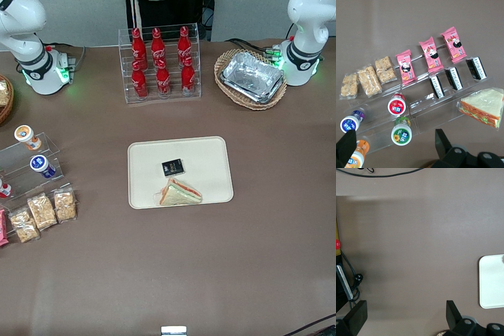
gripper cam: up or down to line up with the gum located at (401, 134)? down
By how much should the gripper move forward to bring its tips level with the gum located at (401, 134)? 19.1 centimeters
